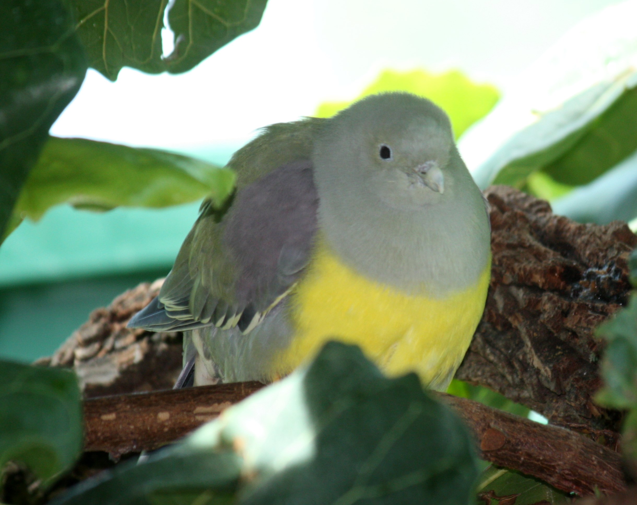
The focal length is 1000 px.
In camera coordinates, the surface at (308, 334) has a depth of 19.3 in.
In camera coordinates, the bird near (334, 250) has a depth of 19.3 in.
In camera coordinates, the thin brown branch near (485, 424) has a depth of 17.5 in.
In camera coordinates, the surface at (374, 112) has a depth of 20.4 in.
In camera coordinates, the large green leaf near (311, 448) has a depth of 13.0 in.
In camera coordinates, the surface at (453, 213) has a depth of 19.9 in.
